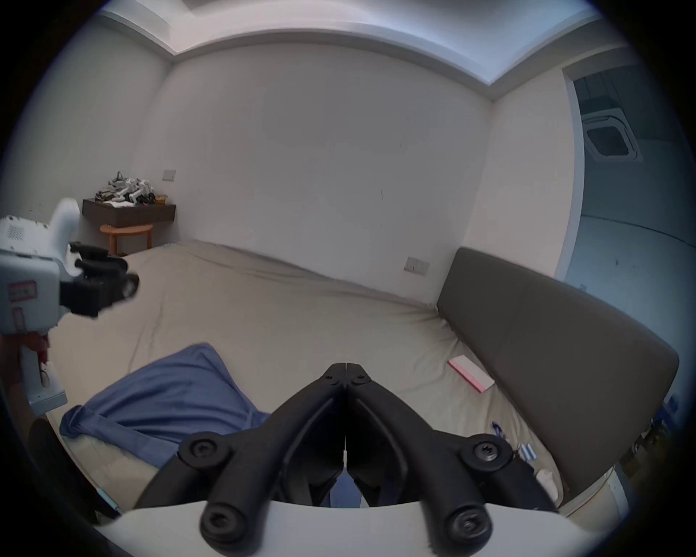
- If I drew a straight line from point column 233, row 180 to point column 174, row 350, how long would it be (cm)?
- ~127.7 cm.
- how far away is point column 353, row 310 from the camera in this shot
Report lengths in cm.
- ~102.5 cm.
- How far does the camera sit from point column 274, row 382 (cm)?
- ~47.2 cm.
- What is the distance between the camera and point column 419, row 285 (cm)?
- ~146.1 cm.
